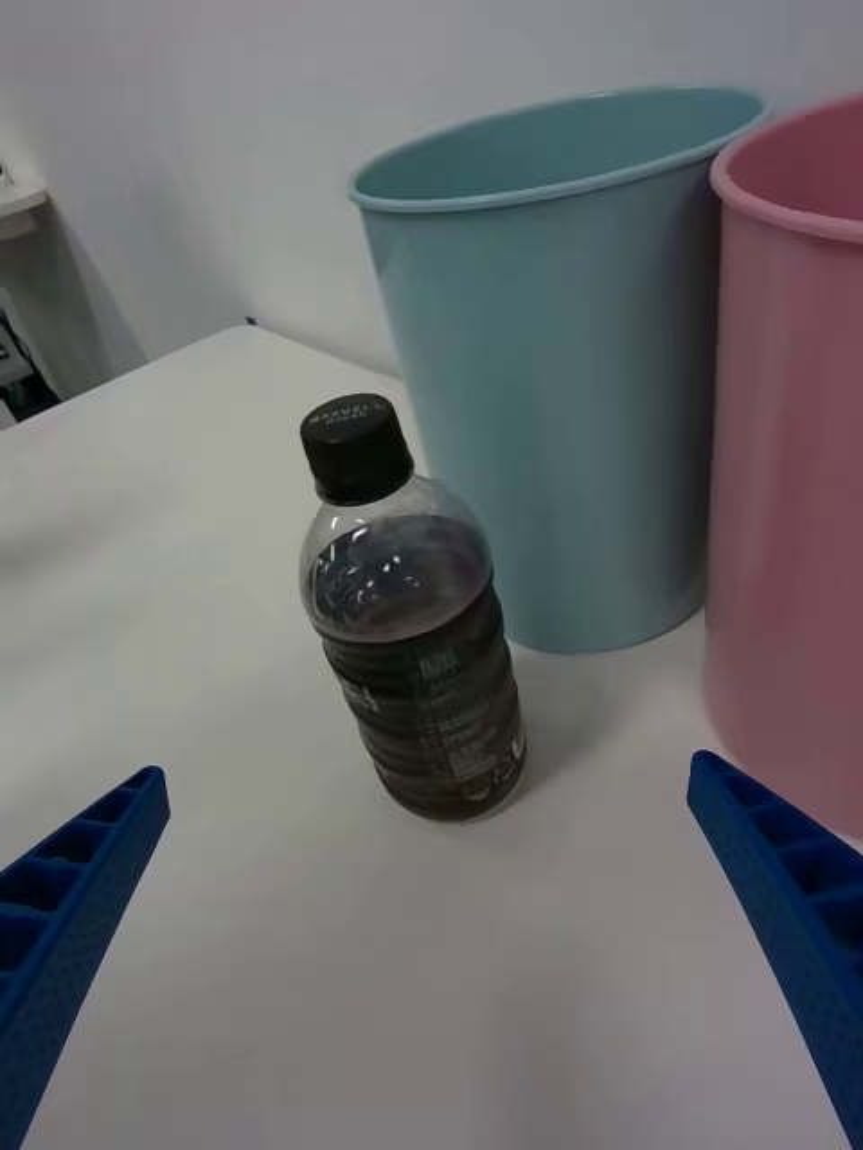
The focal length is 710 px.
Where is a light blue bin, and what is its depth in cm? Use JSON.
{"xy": [558, 360], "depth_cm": 25.8}
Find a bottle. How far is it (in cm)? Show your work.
Location: (414, 620)
Edge pixels: (313, 627), (494, 590)
Apparent span = √((494 − 313)² + (627 − 590)²) = 185 px
Physical span ≈ 6.3 cm
Distance from the camera = focal length × physical span ÷ apparent span = 710 × 6.3 ÷ 185 = 24.2 cm
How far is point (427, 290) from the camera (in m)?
0.260
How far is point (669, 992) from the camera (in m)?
0.242
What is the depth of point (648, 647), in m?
0.358
